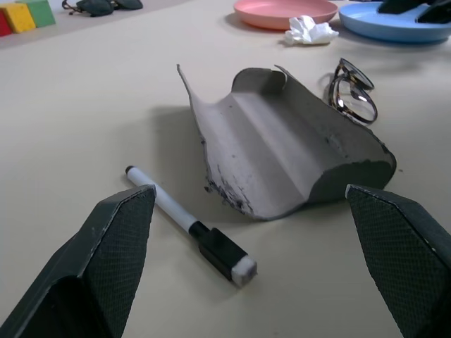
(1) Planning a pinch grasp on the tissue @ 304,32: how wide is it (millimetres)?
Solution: About 61 millimetres.
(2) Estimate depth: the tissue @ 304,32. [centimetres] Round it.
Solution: It's 41 centimetres away.
